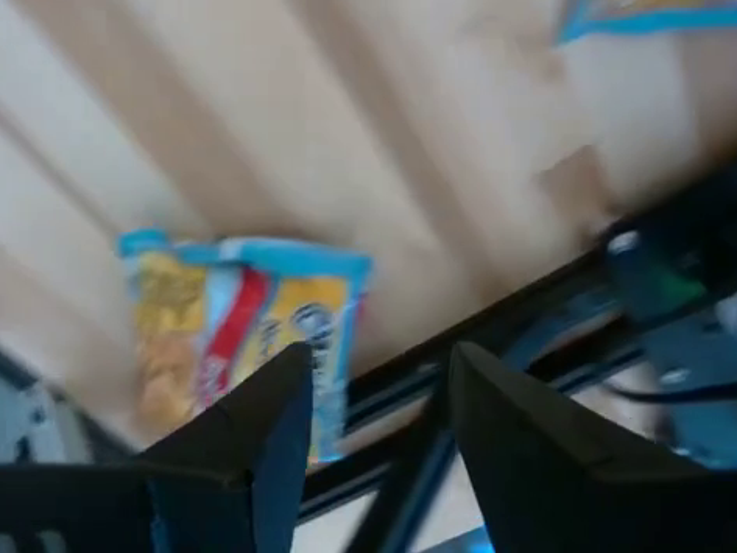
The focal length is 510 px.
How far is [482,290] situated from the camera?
0.931 ft

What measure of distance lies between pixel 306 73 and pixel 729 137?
206 mm

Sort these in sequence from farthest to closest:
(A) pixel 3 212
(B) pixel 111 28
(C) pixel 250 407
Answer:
(A) pixel 3 212 > (B) pixel 111 28 > (C) pixel 250 407

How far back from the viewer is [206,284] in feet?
0.764

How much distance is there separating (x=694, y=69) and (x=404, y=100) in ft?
0.431

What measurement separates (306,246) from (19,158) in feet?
0.441

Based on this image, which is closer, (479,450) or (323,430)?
(479,450)

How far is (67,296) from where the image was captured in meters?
0.251

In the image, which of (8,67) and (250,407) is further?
(8,67)

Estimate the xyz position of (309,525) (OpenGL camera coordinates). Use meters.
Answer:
(-0.042, -0.175, -0.348)

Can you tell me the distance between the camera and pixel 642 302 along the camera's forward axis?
0.856 ft

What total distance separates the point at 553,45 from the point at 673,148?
83 millimetres

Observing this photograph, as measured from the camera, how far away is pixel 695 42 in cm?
22.8

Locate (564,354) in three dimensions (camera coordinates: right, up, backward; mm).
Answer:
(111, -45, -294)

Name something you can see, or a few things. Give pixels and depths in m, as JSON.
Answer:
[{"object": "blue-yellow packet", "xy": [240, 329], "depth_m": 0.237}, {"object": "metal frame rail", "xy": [564, 292], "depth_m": 0.269}]

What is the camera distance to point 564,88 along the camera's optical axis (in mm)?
233

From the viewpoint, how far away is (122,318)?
0.261 m

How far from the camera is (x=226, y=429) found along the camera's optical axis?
0.212 feet
